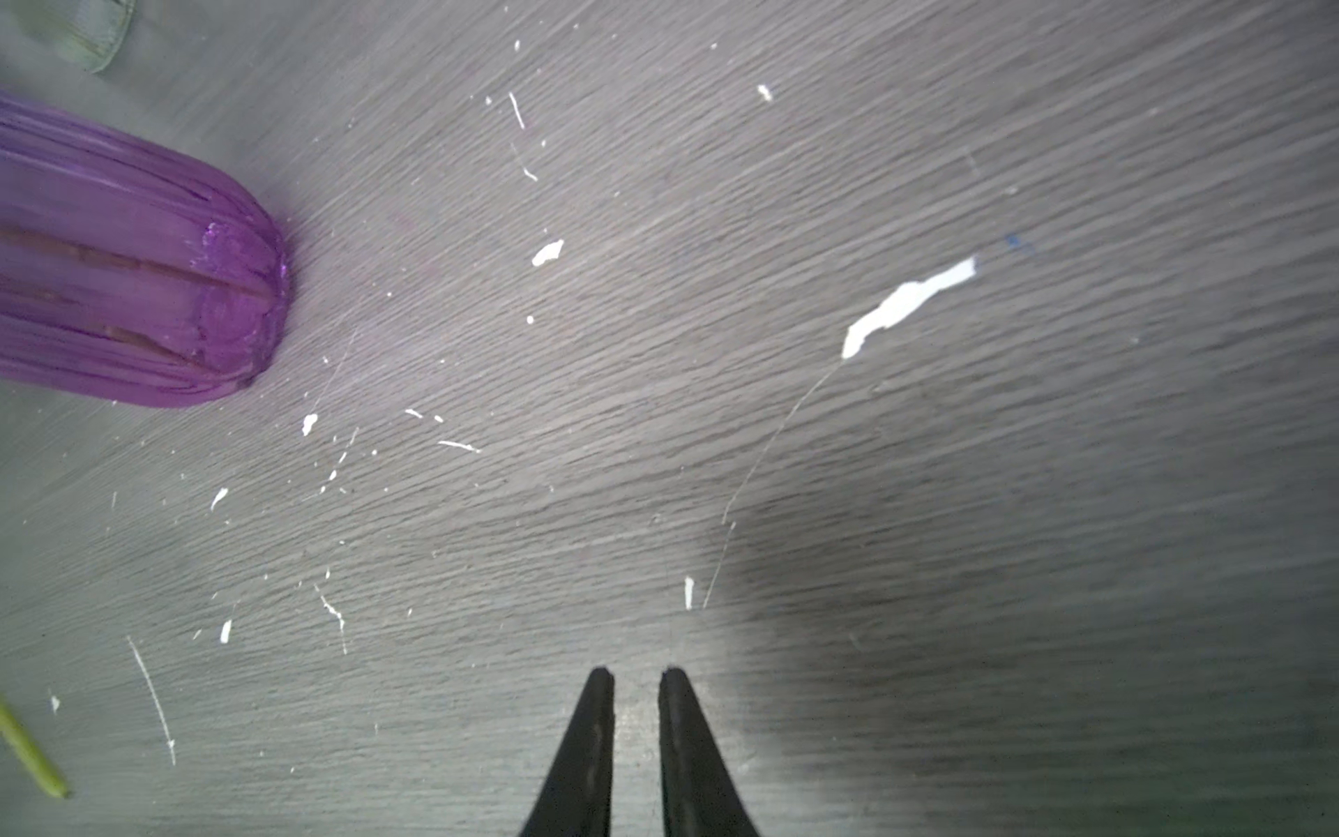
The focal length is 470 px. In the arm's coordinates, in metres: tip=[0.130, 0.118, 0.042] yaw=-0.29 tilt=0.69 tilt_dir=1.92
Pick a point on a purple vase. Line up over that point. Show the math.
Purple vase: at (141, 248)
Going straight down, the gripper lands at: (701, 625)
Offset right in the picture: about -0.215 m
Offset up in the picture: about 0.122 m
Picture right, in the arm's axes = (cos(yaw), sin(yaw)) = (cos(-0.29), sin(-0.29)) = (0.958, -0.286)
Picture up, in the arm's axes = (-sin(yaw), cos(yaw)) = (0.286, 0.958)
Move = offset right * picture right + offset up * picture up = -0.215 * (0.958, -0.286) + 0.122 * (0.286, 0.958) = (-0.171, 0.178) m
Goal = tip + move = (0.130, 0.118) + (-0.171, 0.178) = (-0.041, 0.296) m
Length of the move = sqrt((-0.171)^2 + 0.178^2) = 0.247 m
Lined up before the move (within 0.02 m)? 0.247 >= 0.02, so no
